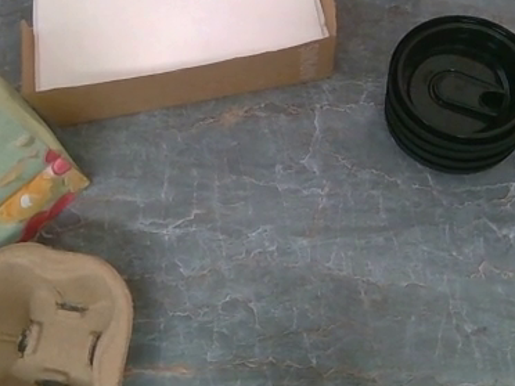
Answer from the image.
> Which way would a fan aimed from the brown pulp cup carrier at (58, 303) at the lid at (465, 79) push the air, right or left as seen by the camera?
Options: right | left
right
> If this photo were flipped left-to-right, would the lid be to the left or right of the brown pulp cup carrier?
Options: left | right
left
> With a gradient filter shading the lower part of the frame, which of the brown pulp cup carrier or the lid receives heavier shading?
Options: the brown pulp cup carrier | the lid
the brown pulp cup carrier
